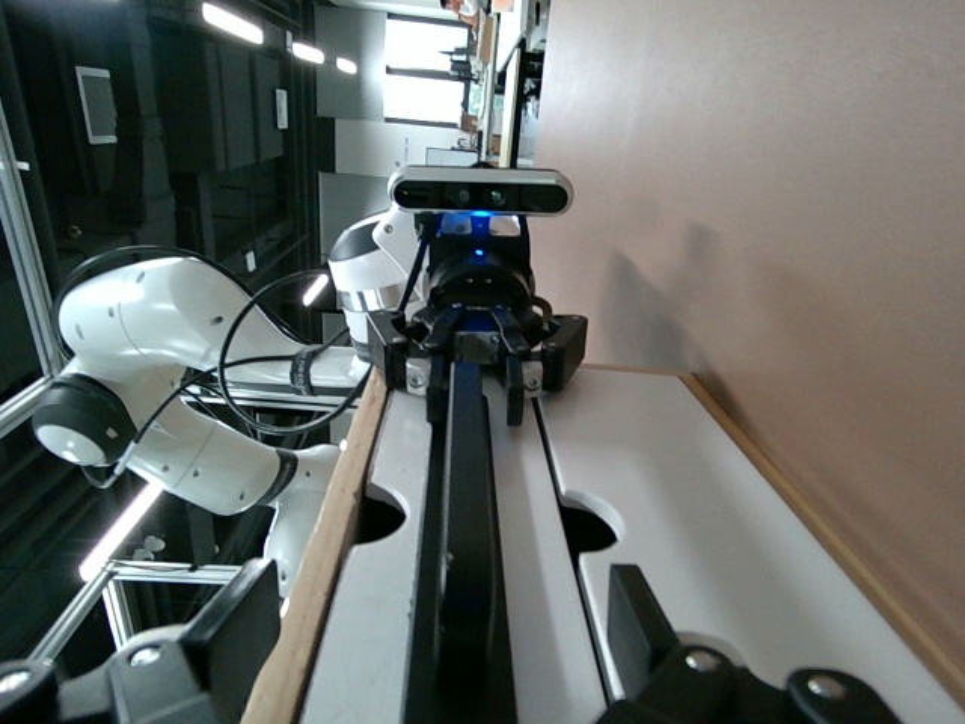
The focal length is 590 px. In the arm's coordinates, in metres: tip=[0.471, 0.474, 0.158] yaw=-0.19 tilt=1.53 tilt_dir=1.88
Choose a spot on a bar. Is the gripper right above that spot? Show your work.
Bar: pixel (465, 498)
Spot straight below the gripper: right of the picture
Error right in the picture ≈ 0.013 m (as if seen from straight overhead; perspective puts the point's pixel left of the landing spot)
Error up in the picture ≈ 0.017 m
Picture right, in the arm's axes = (cos(yaw), sin(yaw)) = (cos(-0.19), sin(-0.19)) = (0.982, -0.189)
Picture up, in the arm's axes = (-sin(yaw), cos(yaw)) = (0.189, 0.982)
Move = error right × picture right + error up × picture up = 0.013 × (0.982, -0.189) + 0.017 × (0.189, 0.982) = (0.016, 0.014) m
Target = tip + move = (0.471, 0.474) + (0.016, 0.014) = (0.487, 0.488) m
Distance to move = √(0.016² + 0.014²) = 0.021 m
Lined up (within 0.02 m)? 0.021 ≥ 0.02, so no
